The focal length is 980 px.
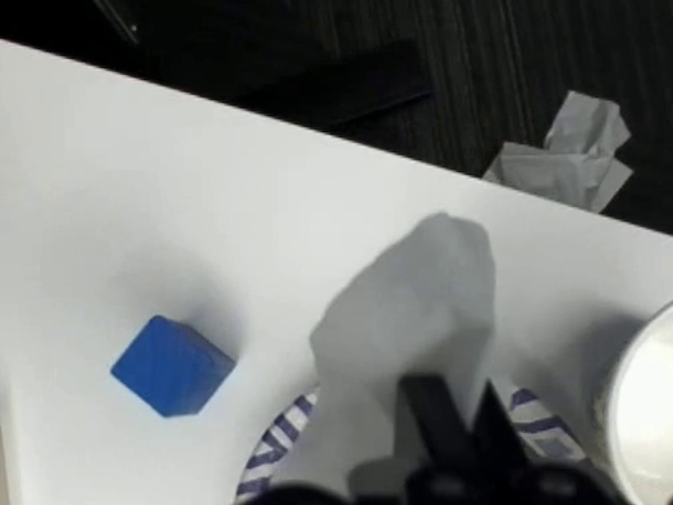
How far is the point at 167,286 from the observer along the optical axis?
17.43 inches

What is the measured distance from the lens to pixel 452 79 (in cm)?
126.7

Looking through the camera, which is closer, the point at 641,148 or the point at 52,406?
the point at 52,406

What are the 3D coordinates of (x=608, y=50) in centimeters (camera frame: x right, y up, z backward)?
(33.2, 24.7, -126.1)

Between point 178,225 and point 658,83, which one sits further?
point 658,83

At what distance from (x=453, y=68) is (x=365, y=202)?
860 mm

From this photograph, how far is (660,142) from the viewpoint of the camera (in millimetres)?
1241

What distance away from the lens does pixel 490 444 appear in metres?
0.143

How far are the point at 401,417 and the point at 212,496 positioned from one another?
29.0 cm

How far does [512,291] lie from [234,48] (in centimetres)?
91.9

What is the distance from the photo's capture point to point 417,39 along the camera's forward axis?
1276 mm

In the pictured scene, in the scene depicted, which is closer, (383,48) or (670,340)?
(670,340)

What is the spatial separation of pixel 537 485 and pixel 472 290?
5.4cm

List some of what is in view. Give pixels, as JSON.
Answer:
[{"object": "bowl", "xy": [275, 445]}]

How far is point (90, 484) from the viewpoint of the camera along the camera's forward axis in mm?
433

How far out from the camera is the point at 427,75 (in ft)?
4.116

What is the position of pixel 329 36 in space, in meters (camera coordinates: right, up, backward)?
(-0.012, 0.274, -1.282)

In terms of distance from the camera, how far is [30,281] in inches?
17.56
